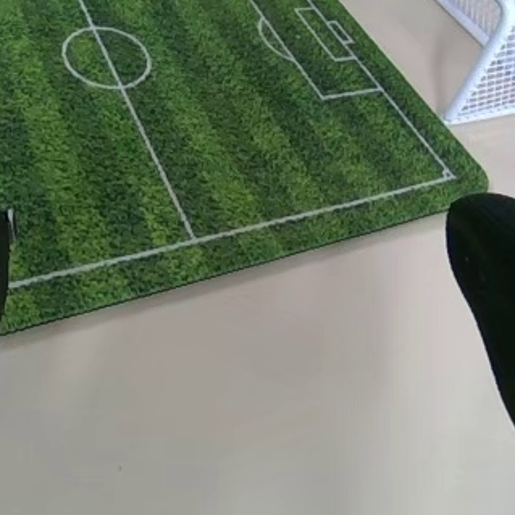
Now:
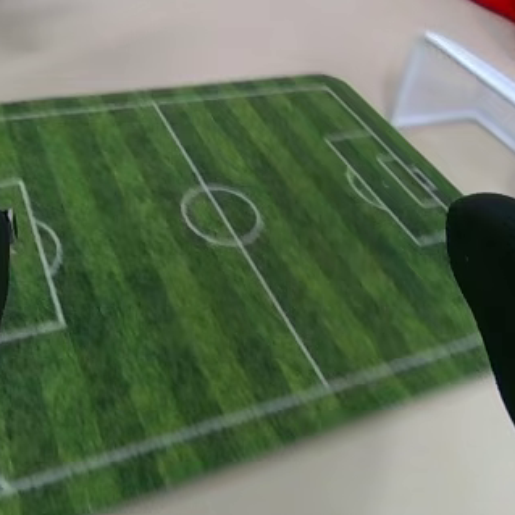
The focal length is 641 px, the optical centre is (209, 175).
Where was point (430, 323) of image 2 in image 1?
[320, 180]
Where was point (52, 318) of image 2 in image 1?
out of view
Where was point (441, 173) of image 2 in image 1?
[362, 28]
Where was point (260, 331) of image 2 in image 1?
[129, 180]
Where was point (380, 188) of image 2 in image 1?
[292, 39]
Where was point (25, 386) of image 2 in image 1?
out of view
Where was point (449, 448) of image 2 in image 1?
[317, 305]
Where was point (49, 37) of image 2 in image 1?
out of view
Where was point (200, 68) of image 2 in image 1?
out of view
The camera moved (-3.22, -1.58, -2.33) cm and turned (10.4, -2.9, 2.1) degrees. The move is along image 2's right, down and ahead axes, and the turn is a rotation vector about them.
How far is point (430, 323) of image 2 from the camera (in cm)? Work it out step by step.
In image 1: (320, 180)
Lens distortion: small
Without the rotation = (320, 180) rotated by (-10.4, 2.9, -2.1) degrees = (358, 294)
Parallax in x = 358 − 430 = -72 px
Pixels from centre = 358 − 209 = 149 px
Depth = (focal length × move right − pixels from centre × move ahead) ÷ parallax = (641 × (-3.22) − 149 × (-2.33)) ÷ (-72) = (-2064.02 − (-347.17)) ÷ (-72) = -1716.85 ÷ (-72) = 23.8 cm
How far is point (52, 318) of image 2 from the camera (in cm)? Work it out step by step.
In image 1: out of view, so can't triangulate
Depth by eye ≈ 21.7 cm
